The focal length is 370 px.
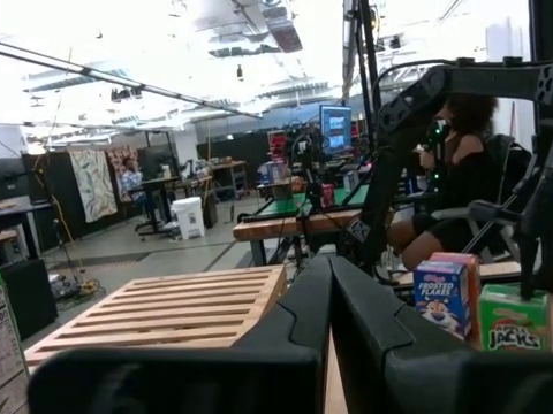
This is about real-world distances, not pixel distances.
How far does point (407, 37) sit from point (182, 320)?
205.71 inches

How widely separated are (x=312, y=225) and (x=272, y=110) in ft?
13.28

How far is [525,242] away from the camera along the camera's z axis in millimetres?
424

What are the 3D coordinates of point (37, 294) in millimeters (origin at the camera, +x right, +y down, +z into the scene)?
(-2086, 772, 3355)

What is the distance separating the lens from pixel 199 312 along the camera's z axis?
1.459 ft

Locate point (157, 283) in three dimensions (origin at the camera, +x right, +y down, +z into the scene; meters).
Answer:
(-0.183, 0.118, 0.584)

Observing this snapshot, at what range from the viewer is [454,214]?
1.70m

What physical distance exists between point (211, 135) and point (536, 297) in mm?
5497

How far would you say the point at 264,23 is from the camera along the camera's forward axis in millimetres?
4583

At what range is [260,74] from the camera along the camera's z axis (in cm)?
530.7

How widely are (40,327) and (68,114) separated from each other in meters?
3.20

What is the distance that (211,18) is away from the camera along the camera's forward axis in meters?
4.58

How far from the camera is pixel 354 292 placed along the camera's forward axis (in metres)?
0.08

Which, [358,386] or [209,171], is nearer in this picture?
[358,386]

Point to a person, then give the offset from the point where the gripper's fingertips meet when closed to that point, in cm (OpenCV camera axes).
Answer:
(452,173), offset (85.4, -18.8, 168.7)

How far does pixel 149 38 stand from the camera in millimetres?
4848

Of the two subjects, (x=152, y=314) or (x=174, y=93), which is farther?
(x=174, y=93)

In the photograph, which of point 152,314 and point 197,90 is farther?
point 197,90
